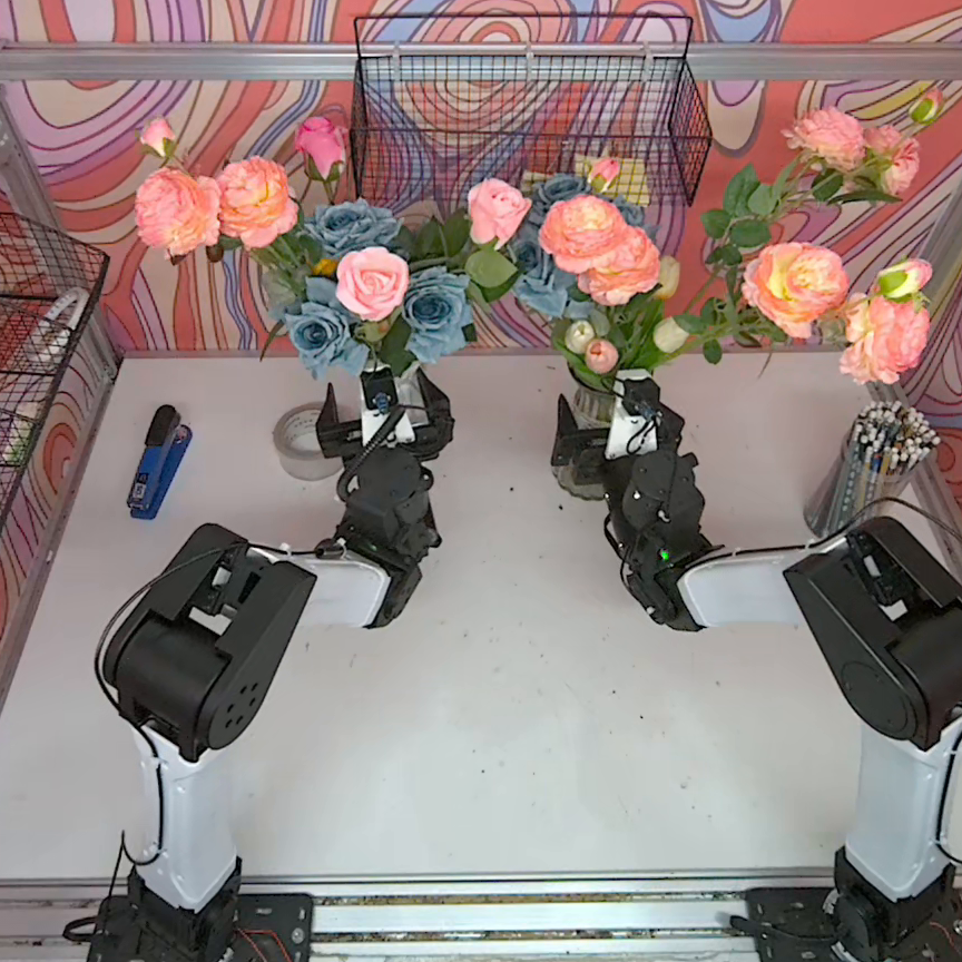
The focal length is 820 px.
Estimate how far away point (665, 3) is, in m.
0.903
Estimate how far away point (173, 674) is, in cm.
51.3
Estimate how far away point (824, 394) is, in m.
1.190
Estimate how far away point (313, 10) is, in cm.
89.5
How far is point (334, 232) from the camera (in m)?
0.746
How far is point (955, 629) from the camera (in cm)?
53.6
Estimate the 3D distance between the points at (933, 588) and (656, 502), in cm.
23.6
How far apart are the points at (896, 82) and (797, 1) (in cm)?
16.8
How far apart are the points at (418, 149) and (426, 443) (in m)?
0.410
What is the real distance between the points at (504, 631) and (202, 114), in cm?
71.3
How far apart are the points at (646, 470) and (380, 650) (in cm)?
37.9
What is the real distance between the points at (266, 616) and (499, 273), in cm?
37.9
